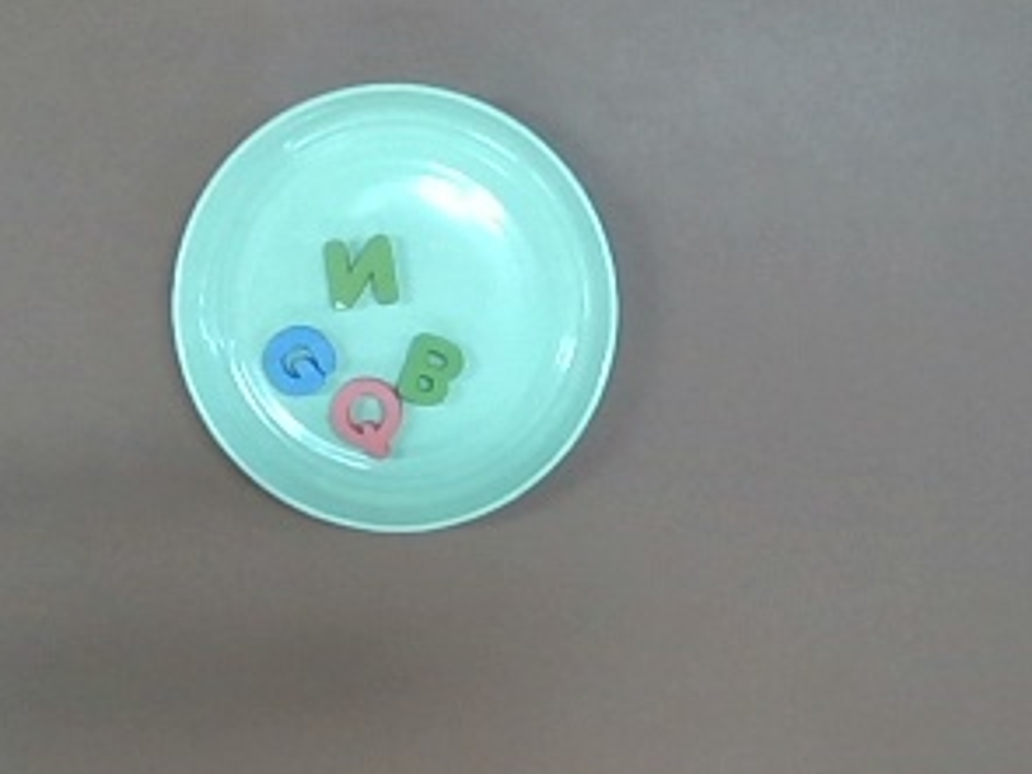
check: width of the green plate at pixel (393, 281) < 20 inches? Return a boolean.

true

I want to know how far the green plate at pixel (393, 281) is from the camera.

approx. 24.4 inches

